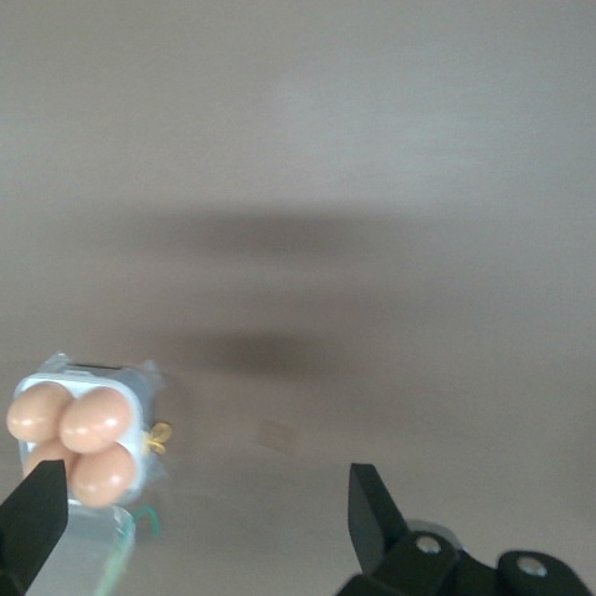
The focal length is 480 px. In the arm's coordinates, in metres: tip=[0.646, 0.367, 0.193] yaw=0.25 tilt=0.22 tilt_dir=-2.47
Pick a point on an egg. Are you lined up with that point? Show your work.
Egg: pixel (97, 419)
Where the gripper would land: (281, 327)
Offset right in the picture ≈ -0.122 m
Offset up in the picture ≈ -0.057 m
Picture right, in the arm's axes = (cos(yaw), sin(yaw)) = (cos(0.25), sin(0.25)) = (0.969, 0.247)
Picture up, in the arm's axes = (-sin(yaw), cos(yaw)) = (-0.247, 0.969)
Move = offset right × picture right + offset up × picture up = -0.122 × (0.969, 0.247) + (-0.057) × (-0.247, 0.969) = (-0.104, -0.085) m
New position = tip + move = (0.646, 0.367) + (-0.104, -0.085) = (0.542, 0.282) m
Distance to move = √((-0.104)² + (-0.085)²) = 0.134 m
Lined up (within 0.02 m)? 0.134 ≥ 0.02, so no
